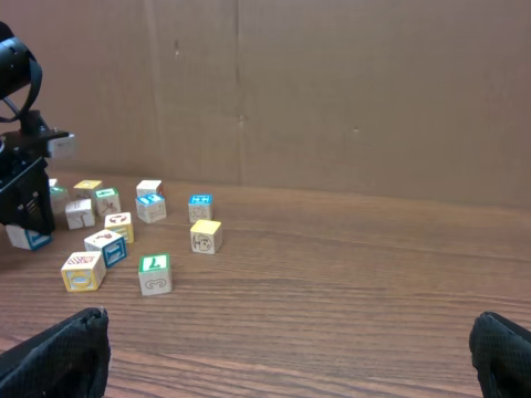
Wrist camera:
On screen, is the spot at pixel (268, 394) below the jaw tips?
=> yes
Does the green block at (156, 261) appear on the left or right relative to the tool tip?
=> left
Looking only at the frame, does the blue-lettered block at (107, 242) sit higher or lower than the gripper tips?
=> higher
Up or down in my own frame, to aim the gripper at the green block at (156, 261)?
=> down
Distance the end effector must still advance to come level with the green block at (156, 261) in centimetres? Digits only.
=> 24
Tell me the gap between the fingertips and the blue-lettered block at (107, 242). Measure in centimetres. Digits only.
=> 38
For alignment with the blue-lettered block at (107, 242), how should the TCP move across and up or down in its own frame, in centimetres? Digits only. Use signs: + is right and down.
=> -22, 14
